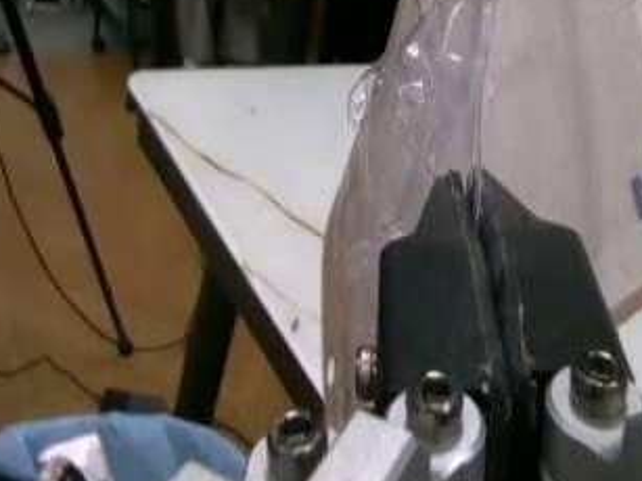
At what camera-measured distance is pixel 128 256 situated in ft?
6.264

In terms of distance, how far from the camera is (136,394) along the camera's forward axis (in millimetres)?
1528

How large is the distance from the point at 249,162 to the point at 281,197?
0.178 feet

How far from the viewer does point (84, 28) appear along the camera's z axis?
308.0cm

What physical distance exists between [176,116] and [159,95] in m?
0.043

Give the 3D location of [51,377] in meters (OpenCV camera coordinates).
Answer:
(-0.576, 0.220, 1.547)

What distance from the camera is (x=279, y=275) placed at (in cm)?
48.7

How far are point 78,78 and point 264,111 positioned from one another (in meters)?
2.192

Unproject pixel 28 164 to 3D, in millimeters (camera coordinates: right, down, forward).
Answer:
(-871, -175, 2140)

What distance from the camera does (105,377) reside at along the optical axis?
1.570m

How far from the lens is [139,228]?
201.6 centimetres

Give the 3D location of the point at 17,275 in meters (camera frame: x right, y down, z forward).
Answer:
(-0.745, 0.062, 1.778)

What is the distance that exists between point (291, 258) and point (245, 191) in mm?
84

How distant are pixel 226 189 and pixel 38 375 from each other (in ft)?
3.719

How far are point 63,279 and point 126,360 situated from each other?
0.966 ft

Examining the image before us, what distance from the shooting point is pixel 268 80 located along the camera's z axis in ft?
2.473

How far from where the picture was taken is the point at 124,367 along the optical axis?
1.602m

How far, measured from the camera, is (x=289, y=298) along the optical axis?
0.469 metres
